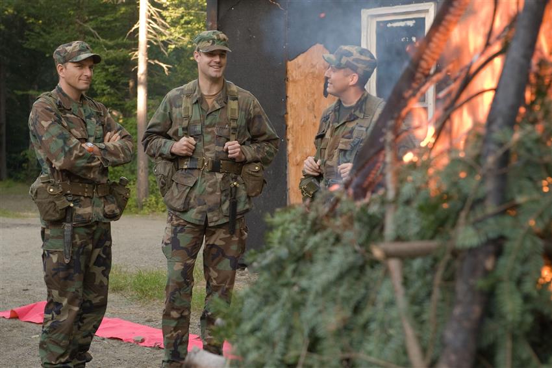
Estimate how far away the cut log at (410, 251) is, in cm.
195.6
